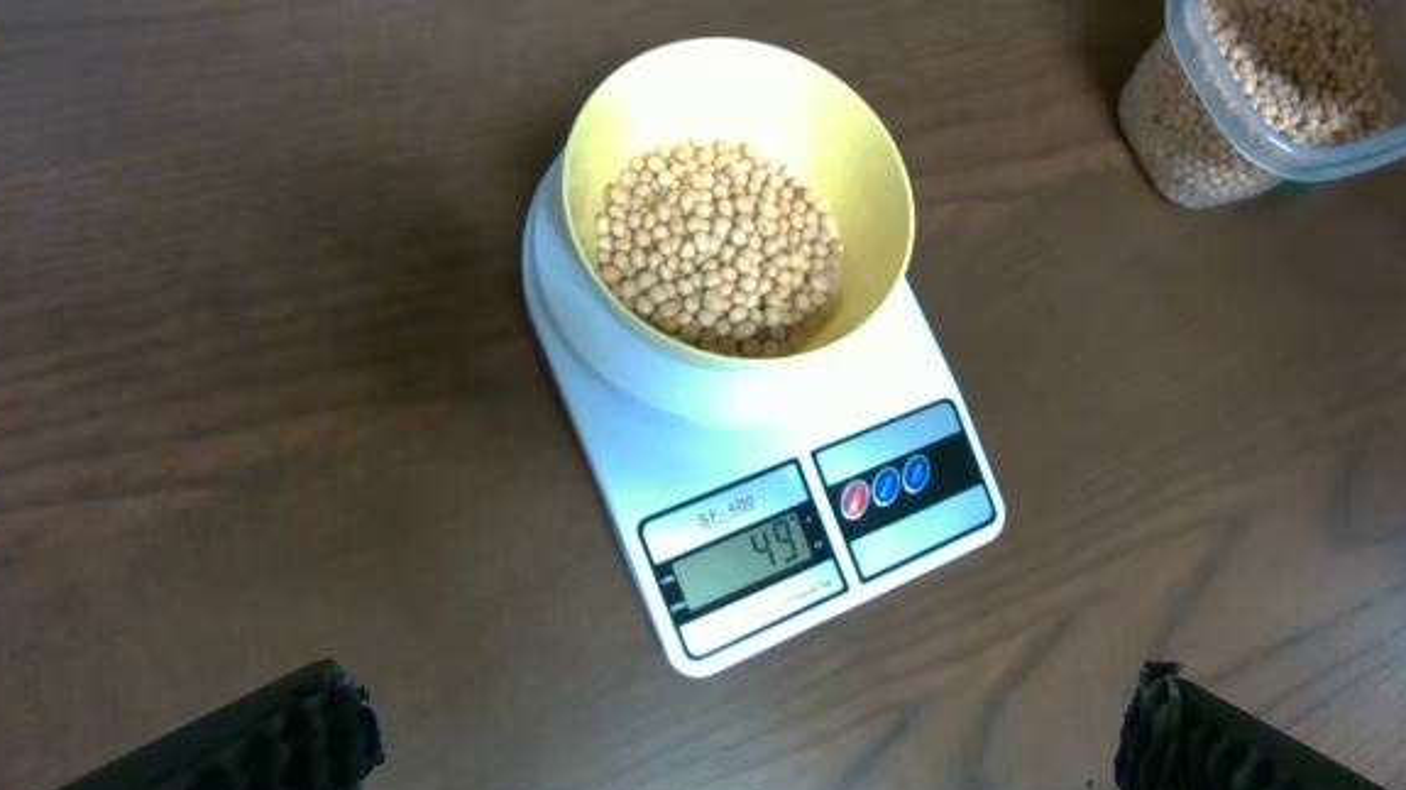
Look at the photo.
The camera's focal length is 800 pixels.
the pale yellow bowl_width: 12 cm.
the white scale z distance from camera: 31 cm.
